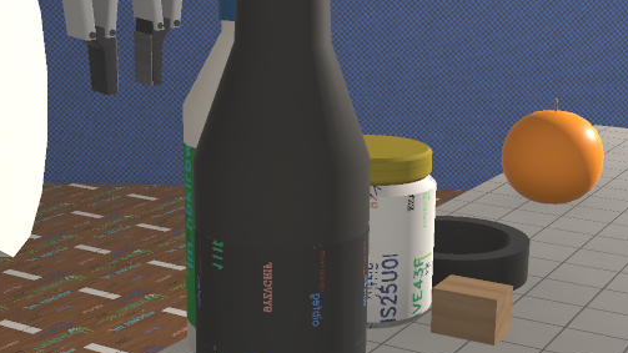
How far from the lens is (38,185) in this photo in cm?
27.9

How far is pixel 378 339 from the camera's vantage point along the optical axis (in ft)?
1.825

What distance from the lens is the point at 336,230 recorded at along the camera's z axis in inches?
13.17

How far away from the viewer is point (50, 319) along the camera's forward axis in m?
2.756

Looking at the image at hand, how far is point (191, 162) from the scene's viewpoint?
512 mm

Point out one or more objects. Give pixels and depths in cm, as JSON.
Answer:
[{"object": "block", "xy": [471, 309], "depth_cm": 55.2}]

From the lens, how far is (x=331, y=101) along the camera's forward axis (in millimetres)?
333
